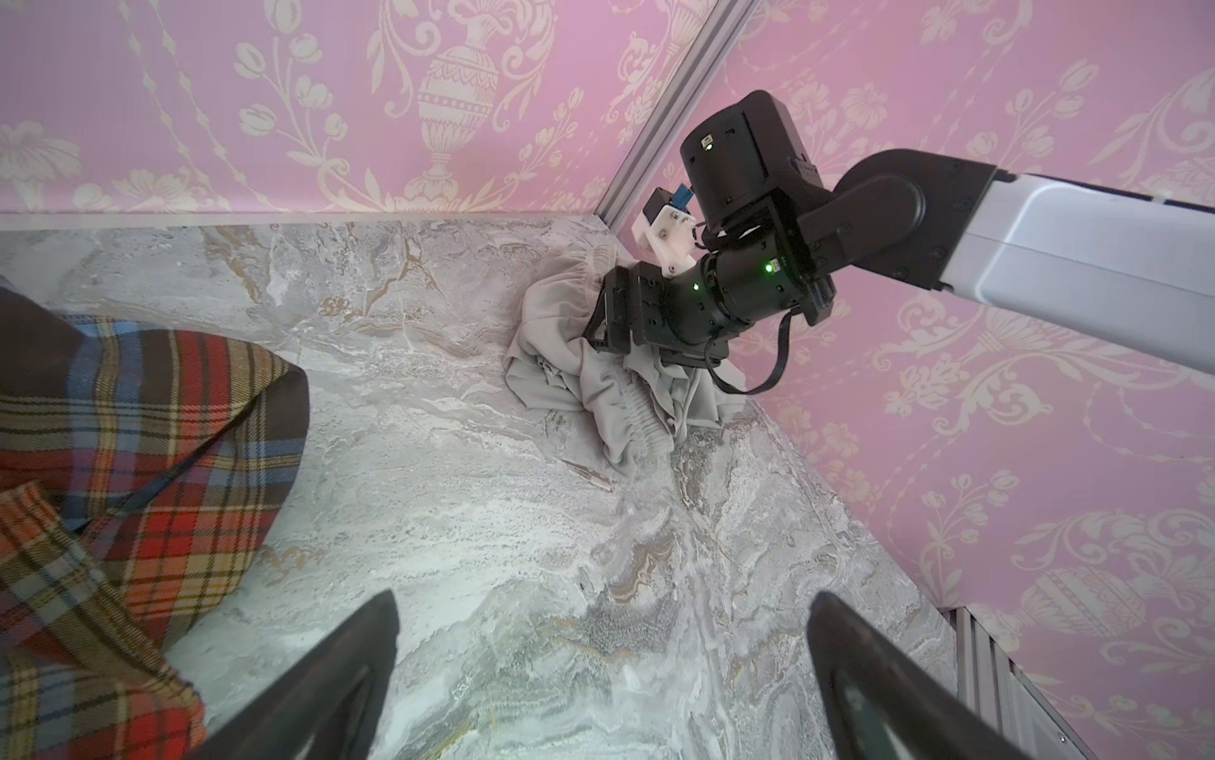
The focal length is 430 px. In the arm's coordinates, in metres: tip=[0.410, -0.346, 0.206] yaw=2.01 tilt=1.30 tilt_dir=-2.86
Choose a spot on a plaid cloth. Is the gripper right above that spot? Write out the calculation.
Plaid cloth: at (154, 425)
Where the gripper would land: (402, 741)
Error right in the picture ≈ -0.146 m
Error up in the picture ≈ 0.089 m
Picture right, in the arm's axes = (cos(yaw), sin(yaw)) = (cos(2.01), sin(2.01)) = (-0.425, 0.905)
Picture up, in the arm's axes = (-sin(yaw), cos(yaw)) = (-0.905, -0.425)
Move = error right · picture right + error up · picture up = -0.146 · (-0.425, 0.905) + 0.089 · (-0.905, -0.425) = (-0.018, -0.170) m
Goal = tip + move = (0.410, -0.346) + (-0.018, -0.170) = (0.392, -0.516) m
Distance to move = √((-0.018)² + (-0.170)²) = 0.171 m
Lined up (within 0.02 m)? 0.171 ≥ 0.02, so no
